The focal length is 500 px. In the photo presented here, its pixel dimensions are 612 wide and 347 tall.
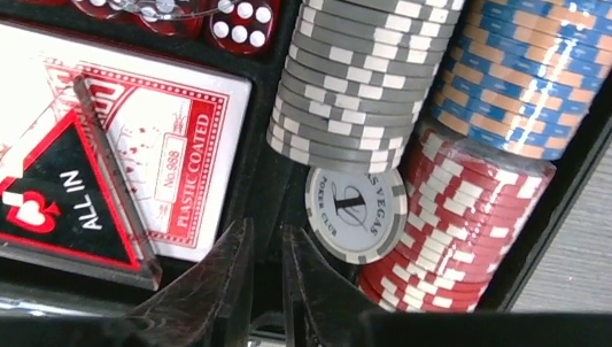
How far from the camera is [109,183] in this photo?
14.3 centimetres

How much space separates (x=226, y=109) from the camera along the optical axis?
0.143 m

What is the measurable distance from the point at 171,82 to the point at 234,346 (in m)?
0.075

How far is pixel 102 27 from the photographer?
0.448 ft

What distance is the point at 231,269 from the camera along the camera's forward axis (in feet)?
0.335

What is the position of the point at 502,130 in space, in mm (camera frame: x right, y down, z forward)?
(50, -11, 131)

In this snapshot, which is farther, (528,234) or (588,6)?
(528,234)

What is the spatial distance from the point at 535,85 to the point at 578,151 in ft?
0.127

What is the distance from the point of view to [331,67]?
121 mm

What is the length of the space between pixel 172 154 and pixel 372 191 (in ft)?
0.201

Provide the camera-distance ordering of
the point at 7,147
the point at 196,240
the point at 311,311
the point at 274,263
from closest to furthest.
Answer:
the point at 311,311 → the point at 7,147 → the point at 196,240 → the point at 274,263

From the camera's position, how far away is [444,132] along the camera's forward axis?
143 mm

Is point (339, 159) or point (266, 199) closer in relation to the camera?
point (339, 159)

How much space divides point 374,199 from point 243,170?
41mm

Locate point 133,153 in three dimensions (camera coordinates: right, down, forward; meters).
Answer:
(-0.052, -0.006, 0.147)

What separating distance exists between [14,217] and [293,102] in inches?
3.63

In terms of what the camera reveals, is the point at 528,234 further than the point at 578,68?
Yes

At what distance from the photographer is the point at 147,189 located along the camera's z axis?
152mm

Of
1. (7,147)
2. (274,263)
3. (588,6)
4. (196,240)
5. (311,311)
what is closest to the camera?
(311,311)

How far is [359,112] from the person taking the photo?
123 mm

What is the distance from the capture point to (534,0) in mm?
120

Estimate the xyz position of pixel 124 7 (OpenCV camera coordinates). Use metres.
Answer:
(-0.046, -0.042, 0.123)

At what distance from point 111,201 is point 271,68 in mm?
62
